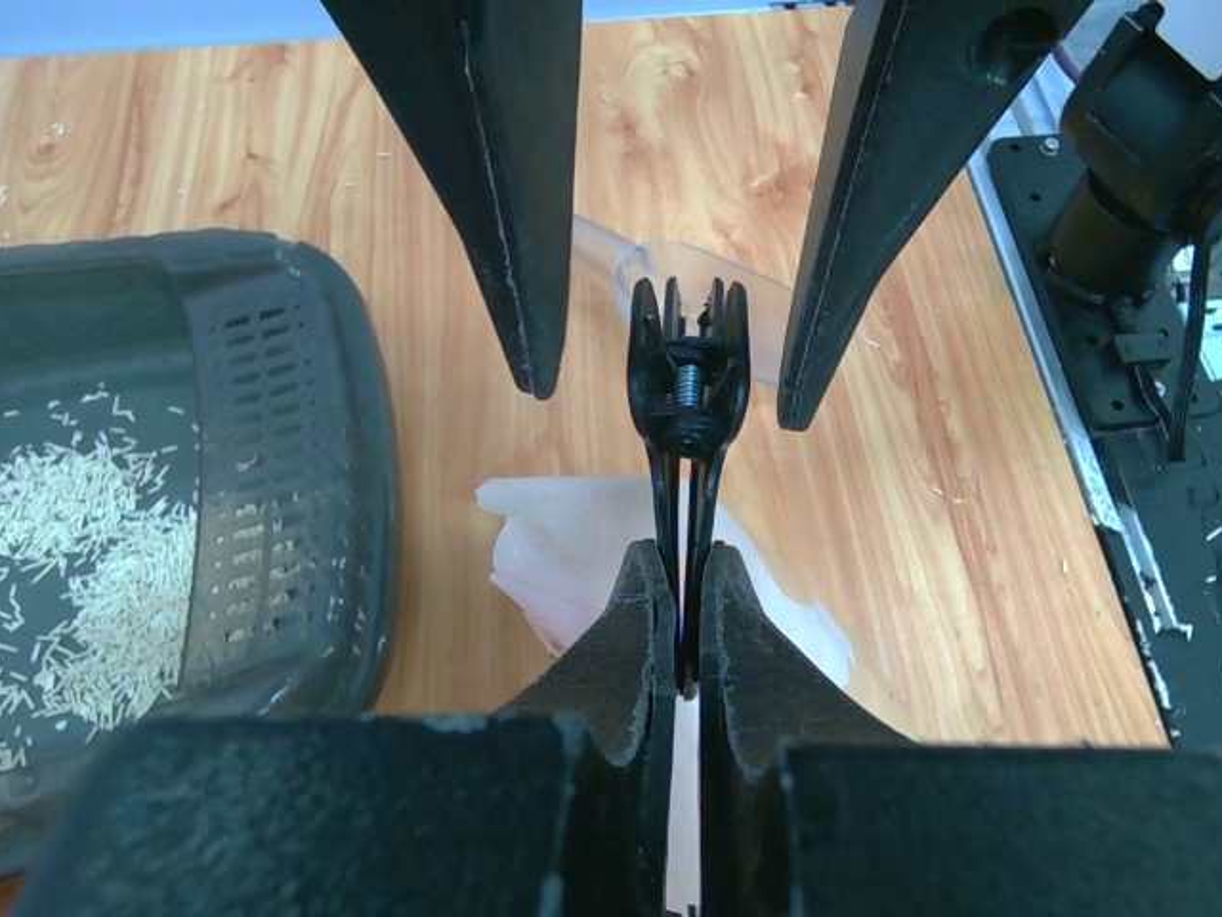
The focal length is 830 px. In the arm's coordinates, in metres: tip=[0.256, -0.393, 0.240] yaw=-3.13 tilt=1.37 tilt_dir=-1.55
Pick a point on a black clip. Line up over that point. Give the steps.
Black clip: pixel (690, 367)
Where the gripper would land: (705, 753)
Offset right in the image: about 0.000 m
Offset up in the image: about 0.024 m
Image right, in the arm's axes = (cos(yaw), sin(yaw)) = (cos(-3.13), sin(-3.13)) = (-1.000, -0.012)
Image up, in the arm's axes = (-sin(yaw), cos(yaw)) = (0.012, -1.000)
Move = offset right * image right + offset up * image up = 0.000 * (-1.000, -0.012) + 0.024 * (0.012, -1.000) = (0.000, -0.024) m
Goal = tip + move = (0.256, -0.393) + (0.000, -0.024) = (0.256, -0.417) m
Distance to move = sqrt(0.000^2 + (-0.024)^2) = 0.024 m
Lined up to begin with (within 0.02 m)? 0.024 >= 0.02, so no
